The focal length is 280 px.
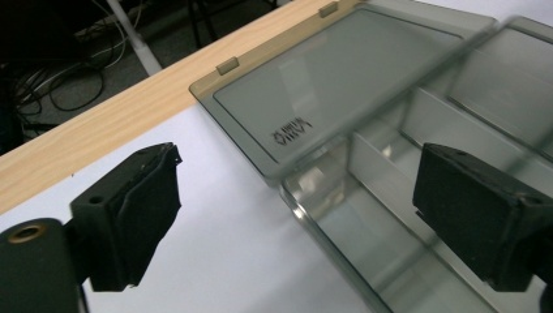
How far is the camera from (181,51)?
1402 millimetres

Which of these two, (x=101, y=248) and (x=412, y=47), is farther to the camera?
(x=412, y=47)

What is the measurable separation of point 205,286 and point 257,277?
30mm

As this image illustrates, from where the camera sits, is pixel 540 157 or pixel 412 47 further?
pixel 412 47

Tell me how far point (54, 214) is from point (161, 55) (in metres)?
1.38

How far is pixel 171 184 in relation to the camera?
0.307ft

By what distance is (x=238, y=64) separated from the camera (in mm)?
254

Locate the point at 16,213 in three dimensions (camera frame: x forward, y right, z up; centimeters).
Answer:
(20.8, -19.3, -4.2)

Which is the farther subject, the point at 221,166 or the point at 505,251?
the point at 221,166

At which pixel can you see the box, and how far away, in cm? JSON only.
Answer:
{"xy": [391, 176], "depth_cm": 14.4}

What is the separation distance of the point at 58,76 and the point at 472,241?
181.2cm

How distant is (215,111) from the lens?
0.761ft

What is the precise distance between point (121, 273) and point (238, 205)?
4.63 inches

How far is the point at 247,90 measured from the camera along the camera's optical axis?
0.789 feet

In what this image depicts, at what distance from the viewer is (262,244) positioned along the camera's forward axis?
0.17 m

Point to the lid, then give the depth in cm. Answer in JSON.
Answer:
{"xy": [339, 84], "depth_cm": 22.9}

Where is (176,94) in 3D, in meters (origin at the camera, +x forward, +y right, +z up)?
(0.287, -0.101, 0.063)

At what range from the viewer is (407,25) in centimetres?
25.6

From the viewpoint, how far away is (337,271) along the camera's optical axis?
0.15 metres
